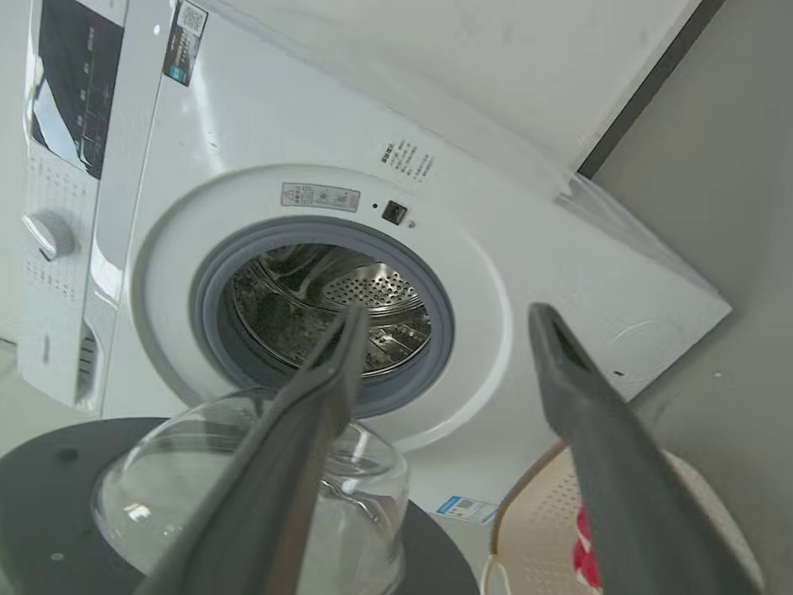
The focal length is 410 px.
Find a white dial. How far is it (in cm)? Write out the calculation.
Position in the image: (45, 226)
Endpoints: (38, 212), (64, 255)
Size in the image = √((64 - 38)² + (255 - 212)²) = 50 px
Real size ≈ 5.3 cm
Depth = focal length × real size / size in the image = 410 × 5.3 / 50 = 43.5 cm
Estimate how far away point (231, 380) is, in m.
0.60
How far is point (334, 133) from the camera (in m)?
0.39
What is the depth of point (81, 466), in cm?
33.5
